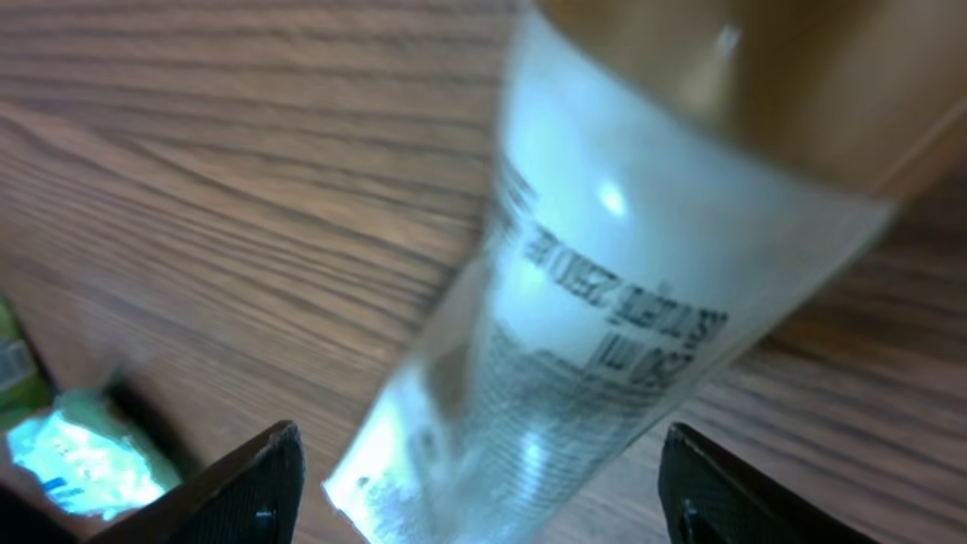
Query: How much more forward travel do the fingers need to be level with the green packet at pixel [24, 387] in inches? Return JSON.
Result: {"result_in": 5.3}
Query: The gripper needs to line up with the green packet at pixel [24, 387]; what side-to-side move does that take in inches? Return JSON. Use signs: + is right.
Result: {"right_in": -9.5}
